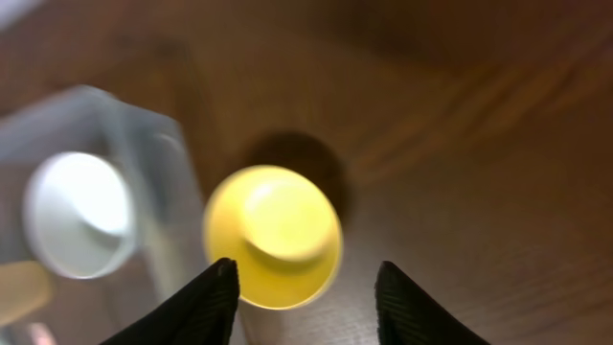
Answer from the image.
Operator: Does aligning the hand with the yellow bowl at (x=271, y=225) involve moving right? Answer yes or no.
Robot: no
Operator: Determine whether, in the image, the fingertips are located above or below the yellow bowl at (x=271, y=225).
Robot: below
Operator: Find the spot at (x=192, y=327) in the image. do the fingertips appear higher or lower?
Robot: higher
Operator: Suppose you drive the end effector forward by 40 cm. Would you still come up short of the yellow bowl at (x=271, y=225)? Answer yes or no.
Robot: no
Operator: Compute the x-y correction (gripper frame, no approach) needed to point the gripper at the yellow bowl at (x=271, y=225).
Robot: 3.2 cm left, 10.0 cm down
